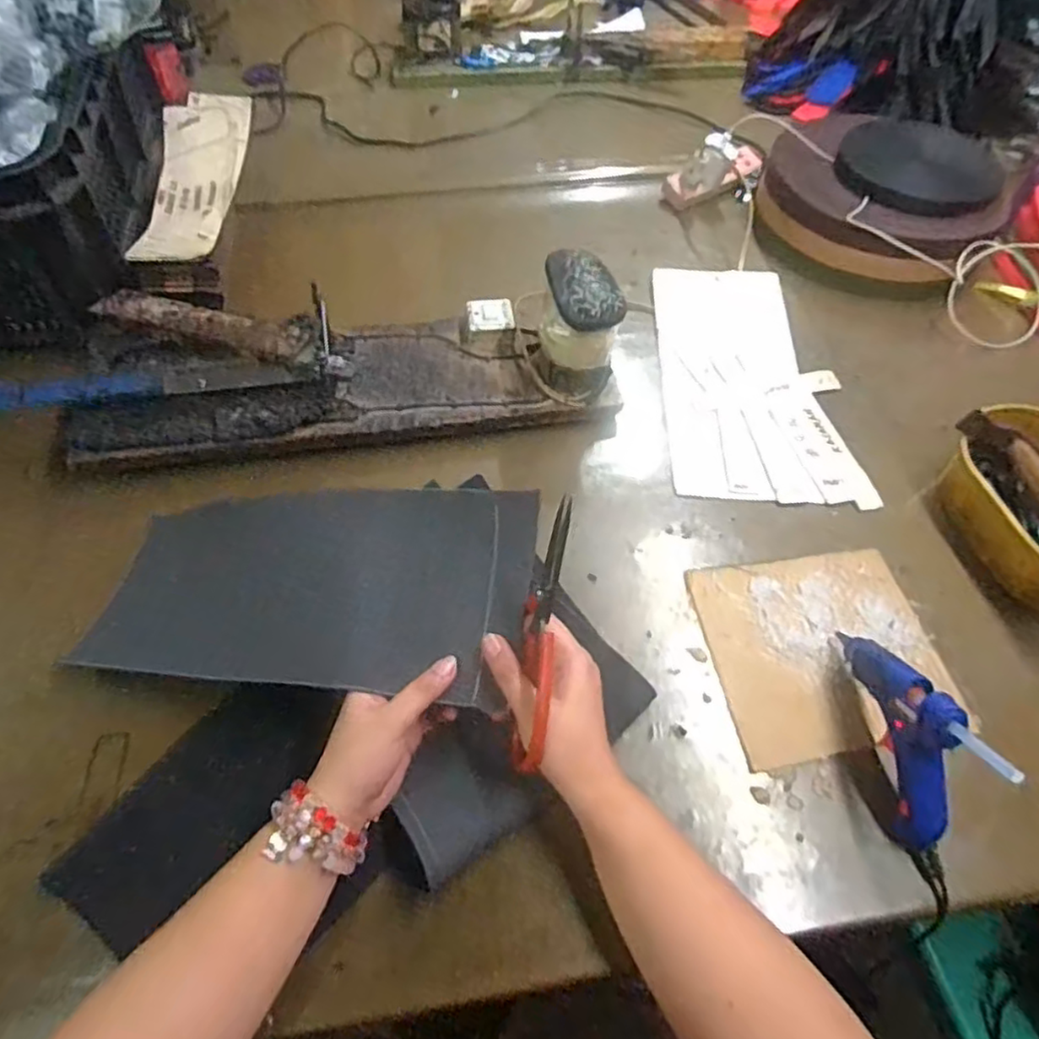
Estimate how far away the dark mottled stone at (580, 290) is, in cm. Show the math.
Opposite edges: (584, 250), (584, 333)
Real size ≈ 7.5 cm
Size in the image = 333 − 250 = 83 px
Focal length ≈ 670 px
Depth = focal length × real size / size in the image = 670 × 7.5 / 83 = 60.5 cm
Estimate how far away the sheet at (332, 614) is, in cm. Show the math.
Opposite edges: (132, 563), (525, 605)
Real size ≈ 29.3 cm
Size in the image = √((525 − 132)² + (605 − 563)²) = 395 px
Depth = focal length × real size / size in the image = 670 × 29.3 / 395 = 49.7 cm
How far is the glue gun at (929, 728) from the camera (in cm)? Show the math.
Opposite edges: (834, 635), (1024, 780)
Real size ≈ 15.8 cm
Size in the image = √((1024 − 834)² + (780 − 635)²) = 239 px
Depth = focal length × real size / size in the image = 670 × 15.8 / 239 = 44.3 cm
